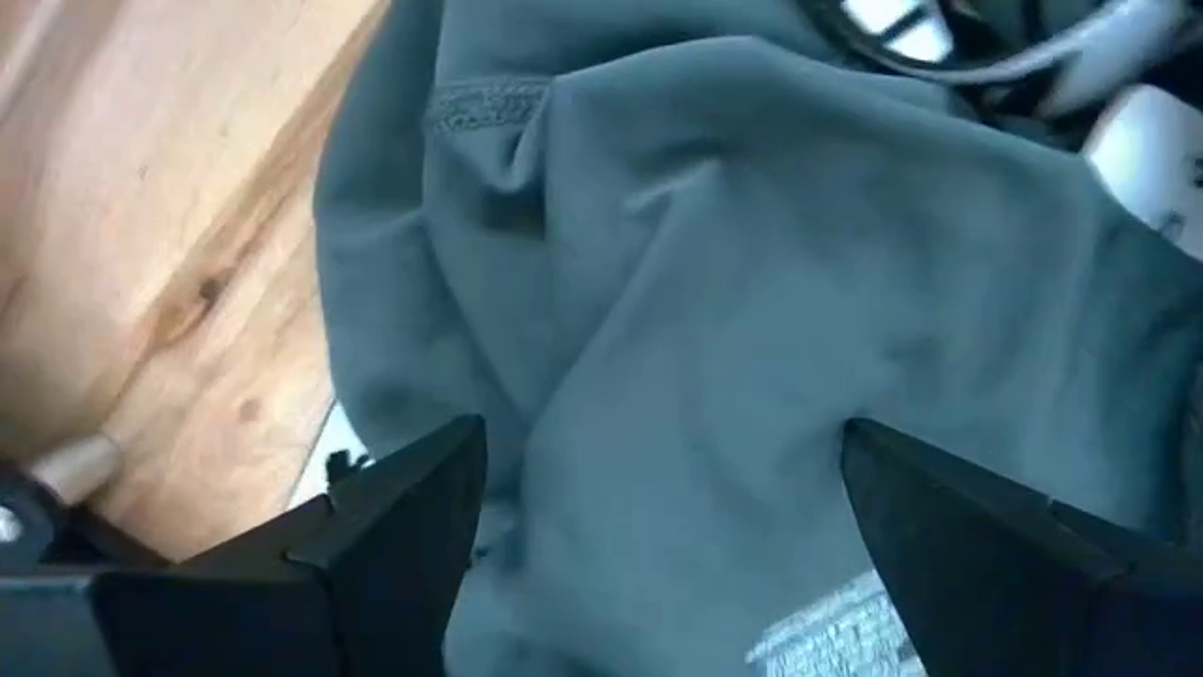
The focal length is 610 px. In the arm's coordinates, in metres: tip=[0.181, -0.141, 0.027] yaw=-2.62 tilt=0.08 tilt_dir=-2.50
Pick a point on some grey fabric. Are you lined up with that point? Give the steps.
Grey fabric: pixel (715, 322)
Where the gripper would land: (658, 439)
Offset right in the picture ≈ 0.010 m
Offset up in the picture ≈ 0.022 m
Picture right, in the arm's axes = (cos(yaw), sin(yaw)) = (cos(-2.62), sin(-2.62)) = (-0.867, -0.498)
Picture up, in the arm's axes = (-sin(yaw), cos(yaw)) = (0.498, -0.867)
Move = offset right × picture right + offset up × picture up = 0.010 × (-0.867, -0.498) + 0.022 × (0.498, -0.867) = (0.002, -0.024) m
Goal = tip + move = (0.181, -0.141) + (0.002, -0.024) = (0.183, -0.165) m
Distance to move = √(0.002² + (-0.024)²) = 0.024 m
Lined up (within 0.02 m)? 0.024 ≥ 0.02, so no
